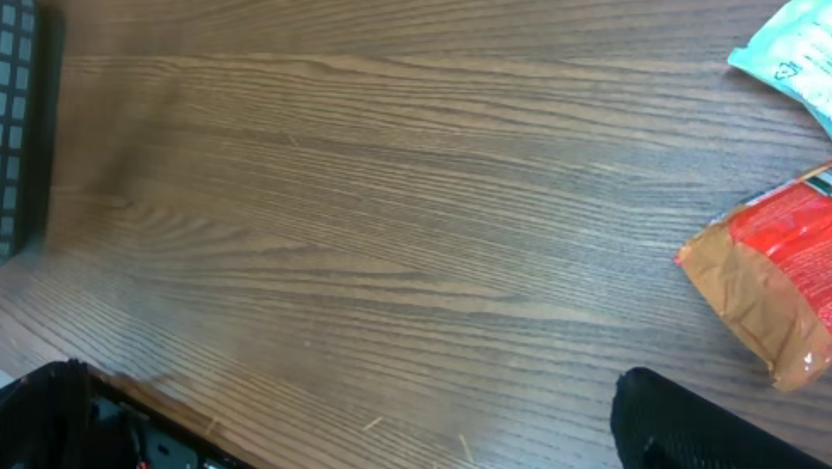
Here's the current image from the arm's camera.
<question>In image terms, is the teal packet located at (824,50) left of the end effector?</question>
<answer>no</answer>
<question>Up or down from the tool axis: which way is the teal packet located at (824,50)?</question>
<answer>up</answer>
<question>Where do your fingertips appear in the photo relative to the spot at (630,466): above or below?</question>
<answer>above</answer>
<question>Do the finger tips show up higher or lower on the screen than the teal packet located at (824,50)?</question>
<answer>lower</answer>
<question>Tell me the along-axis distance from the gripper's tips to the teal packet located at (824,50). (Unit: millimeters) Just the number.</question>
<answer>208</answer>
